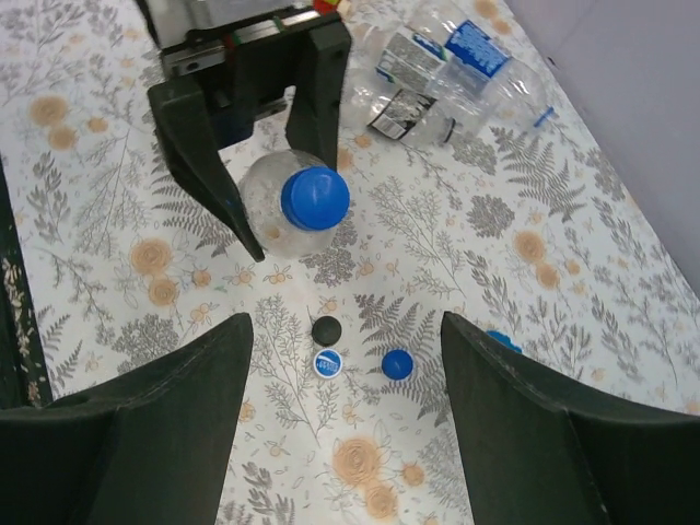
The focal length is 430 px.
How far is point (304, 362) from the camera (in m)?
0.429
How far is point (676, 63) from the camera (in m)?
0.482
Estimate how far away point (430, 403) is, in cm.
43.5
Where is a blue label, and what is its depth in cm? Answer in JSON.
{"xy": [473, 46], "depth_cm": 53.5}
